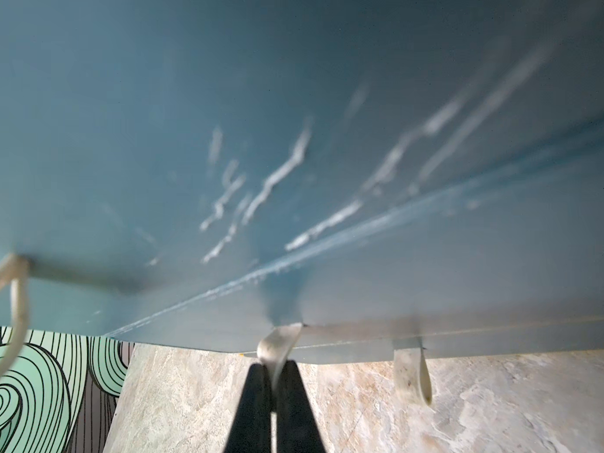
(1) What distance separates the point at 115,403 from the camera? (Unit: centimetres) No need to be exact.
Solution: 57 centimetres.
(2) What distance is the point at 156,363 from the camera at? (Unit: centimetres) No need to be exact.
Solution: 45 centimetres.
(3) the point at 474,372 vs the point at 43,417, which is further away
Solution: The point at 43,417.
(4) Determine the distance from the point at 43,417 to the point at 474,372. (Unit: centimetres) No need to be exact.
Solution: 69 centimetres.
